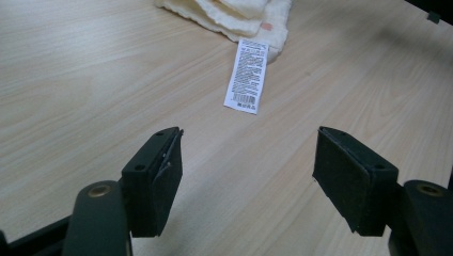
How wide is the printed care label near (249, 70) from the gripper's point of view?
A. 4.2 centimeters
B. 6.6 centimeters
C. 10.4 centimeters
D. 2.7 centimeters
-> D. 2.7 centimeters
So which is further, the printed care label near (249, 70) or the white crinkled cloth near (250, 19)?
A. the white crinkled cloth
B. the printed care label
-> A. the white crinkled cloth
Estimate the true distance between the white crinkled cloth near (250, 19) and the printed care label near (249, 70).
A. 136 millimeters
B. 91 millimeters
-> B. 91 millimeters
